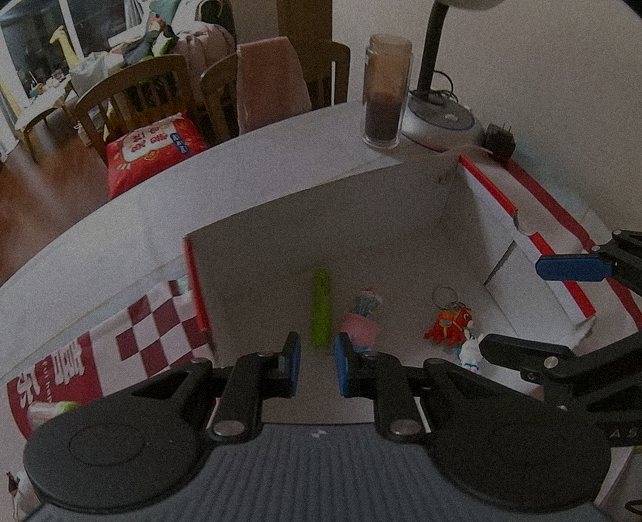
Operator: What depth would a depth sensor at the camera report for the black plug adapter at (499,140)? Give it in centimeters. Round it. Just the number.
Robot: 39
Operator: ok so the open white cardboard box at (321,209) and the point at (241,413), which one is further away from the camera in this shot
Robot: open white cardboard box at (321,209)
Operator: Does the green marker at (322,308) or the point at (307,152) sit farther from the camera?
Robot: point at (307,152)
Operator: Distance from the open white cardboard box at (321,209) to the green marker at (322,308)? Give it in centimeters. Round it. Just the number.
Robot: 9
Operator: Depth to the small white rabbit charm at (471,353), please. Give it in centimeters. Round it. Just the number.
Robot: 24
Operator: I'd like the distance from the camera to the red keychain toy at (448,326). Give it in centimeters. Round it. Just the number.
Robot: 26
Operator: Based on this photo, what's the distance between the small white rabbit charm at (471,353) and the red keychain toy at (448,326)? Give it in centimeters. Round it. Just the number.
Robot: 3
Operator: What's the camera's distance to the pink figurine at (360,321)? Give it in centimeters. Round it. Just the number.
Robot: 25
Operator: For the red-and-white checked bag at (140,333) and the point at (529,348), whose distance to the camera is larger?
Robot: red-and-white checked bag at (140,333)
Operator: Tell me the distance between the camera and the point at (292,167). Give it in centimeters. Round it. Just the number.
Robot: 40
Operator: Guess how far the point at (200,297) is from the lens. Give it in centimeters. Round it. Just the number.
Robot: 19
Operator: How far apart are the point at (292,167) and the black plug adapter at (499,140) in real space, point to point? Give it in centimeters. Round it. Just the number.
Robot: 34
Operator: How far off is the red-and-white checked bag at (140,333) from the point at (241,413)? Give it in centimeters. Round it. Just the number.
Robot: 28
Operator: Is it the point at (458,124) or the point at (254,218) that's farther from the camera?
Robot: point at (458,124)
